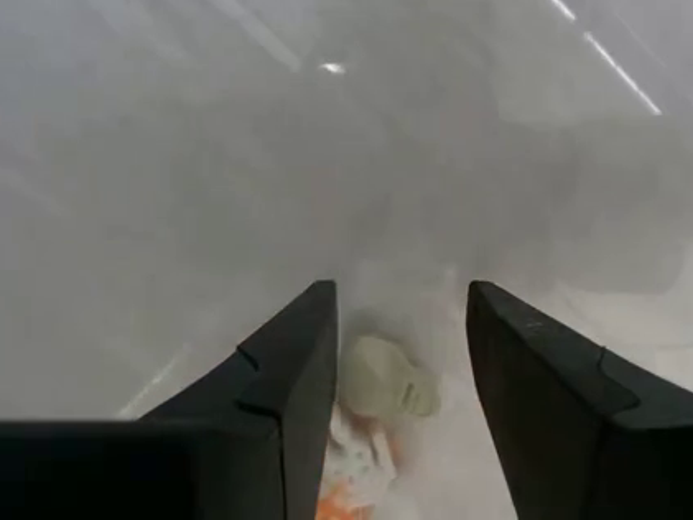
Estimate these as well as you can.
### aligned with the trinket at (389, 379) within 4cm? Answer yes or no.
Yes

